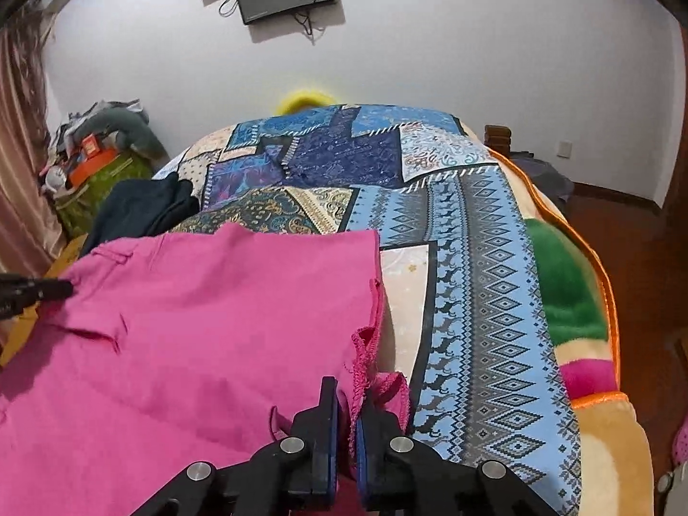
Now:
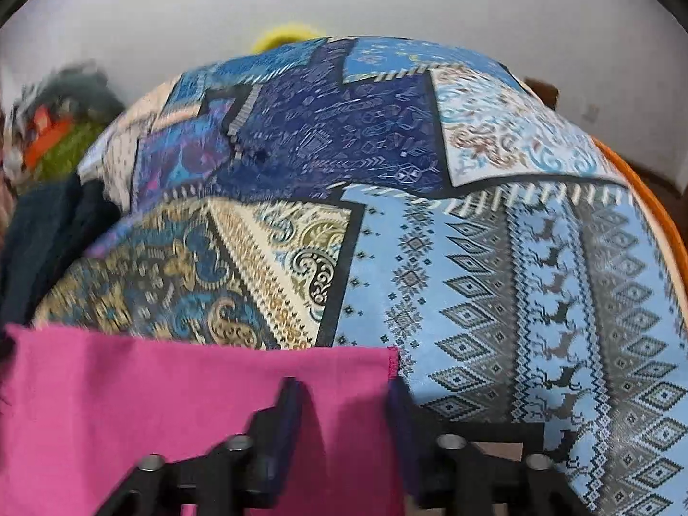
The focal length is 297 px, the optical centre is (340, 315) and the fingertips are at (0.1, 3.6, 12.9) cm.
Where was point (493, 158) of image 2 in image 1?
[424, 166]
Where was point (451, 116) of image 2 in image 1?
[406, 151]
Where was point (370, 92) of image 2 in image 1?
[365, 142]
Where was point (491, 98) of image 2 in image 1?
[429, 139]
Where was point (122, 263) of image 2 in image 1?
[235, 208]
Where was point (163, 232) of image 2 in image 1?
[261, 196]
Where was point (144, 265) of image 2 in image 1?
[253, 206]
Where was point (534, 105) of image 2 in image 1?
[455, 138]
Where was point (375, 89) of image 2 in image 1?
[368, 140]
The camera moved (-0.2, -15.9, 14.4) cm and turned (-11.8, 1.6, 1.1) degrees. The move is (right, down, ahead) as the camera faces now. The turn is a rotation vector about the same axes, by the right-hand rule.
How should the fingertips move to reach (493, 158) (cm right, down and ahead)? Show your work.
Same point in image 1: (424, 166)
Lens distortion: too large to triangulate
Depth ≈ 14.9 cm
Right of the camera ≈ 9.6 cm
Down from the camera ≈ -9.8 cm
Offset = (right, down, depth) - fingertips = (9.6, -9.8, 14.9) - (0.1, 3.6, 12.9) = (9.5, -13.4, 2.0) cm
Would closing now pinch that exact spot? no
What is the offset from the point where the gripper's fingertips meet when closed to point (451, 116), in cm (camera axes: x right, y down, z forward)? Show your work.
Same point in image 1: (406, 151)
Lens distortion: large, but it has little effect on this depth
Without the rotation = (406, 151) rotated by (11.8, -1.6, -1.1) degrees = (403, 59)
Disparity in y = 59 - 116 = -57 px
Pixels from centre = 59 - 315 = -256 px
Depth = (focal length × move down - pixels from centre × move ahead) / disparity = (297 × (-15.9) - (-256) × 14.4) / (-57) = (-4722.3 - (-3686.4)) / (-57) = -1035.9 / (-57) = 18.2 cm
Right of the camera ≈ 8.6 cm
Down from the camera ≈ -15.5 cm
Offset = (right, down, depth) - fingertips = (8.6, -15.5, 18.2) - (0.1, 3.6, 12.9) = (8.5, -19.1, 5.3) cm
Would closing now pinch that exact spot? no
